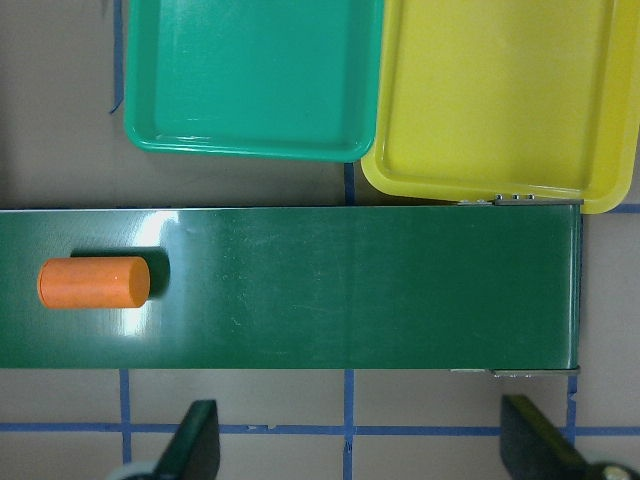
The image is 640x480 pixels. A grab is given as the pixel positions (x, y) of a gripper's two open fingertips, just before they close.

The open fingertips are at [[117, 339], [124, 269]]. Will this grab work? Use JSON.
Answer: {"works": false, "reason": "finger_hits_object"}

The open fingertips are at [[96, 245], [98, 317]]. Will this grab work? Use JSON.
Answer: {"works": true}

